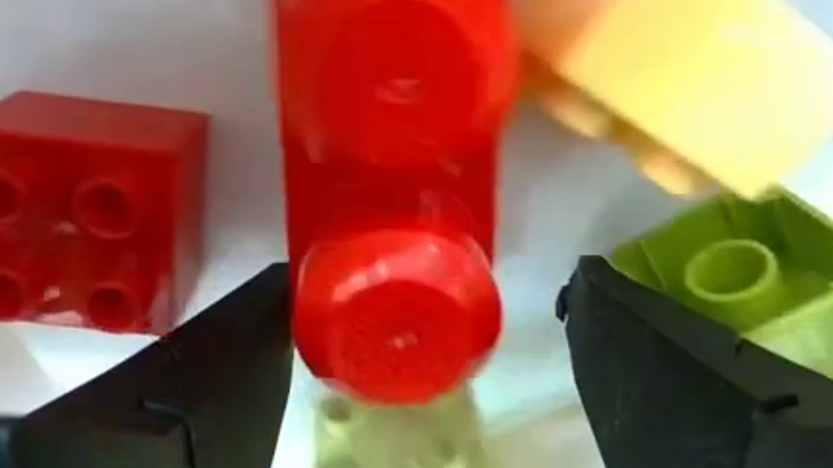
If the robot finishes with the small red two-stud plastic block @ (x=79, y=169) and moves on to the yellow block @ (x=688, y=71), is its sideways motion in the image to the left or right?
right
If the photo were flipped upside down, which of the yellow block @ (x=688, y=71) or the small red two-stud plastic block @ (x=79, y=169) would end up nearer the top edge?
the small red two-stud plastic block
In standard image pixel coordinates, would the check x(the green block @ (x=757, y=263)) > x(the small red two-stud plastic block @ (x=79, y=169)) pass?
yes
